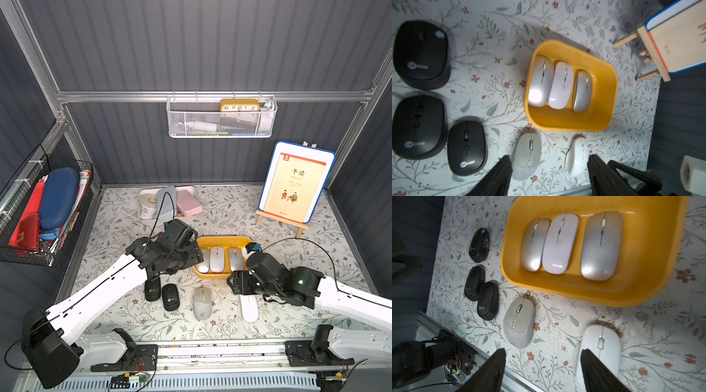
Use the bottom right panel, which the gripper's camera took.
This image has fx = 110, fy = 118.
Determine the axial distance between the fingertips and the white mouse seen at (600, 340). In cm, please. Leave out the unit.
6
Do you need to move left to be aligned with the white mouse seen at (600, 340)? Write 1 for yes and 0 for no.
0
